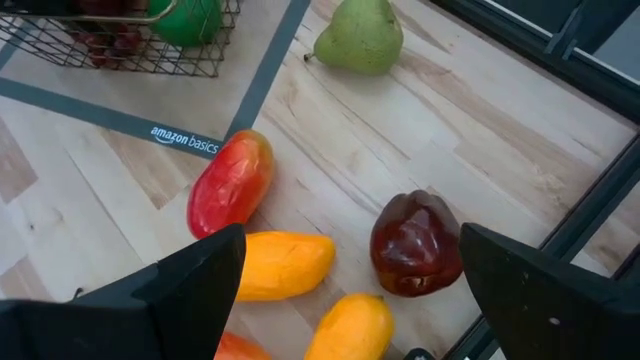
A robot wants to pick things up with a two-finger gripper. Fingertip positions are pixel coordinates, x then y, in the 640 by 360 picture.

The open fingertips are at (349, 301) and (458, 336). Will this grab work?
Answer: No

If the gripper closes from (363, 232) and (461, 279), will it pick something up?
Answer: Yes

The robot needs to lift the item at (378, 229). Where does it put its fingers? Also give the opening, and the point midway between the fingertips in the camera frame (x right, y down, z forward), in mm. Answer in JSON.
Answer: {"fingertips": [[358, 233], [462, 248]], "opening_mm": 84, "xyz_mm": [70, 48, 268]}

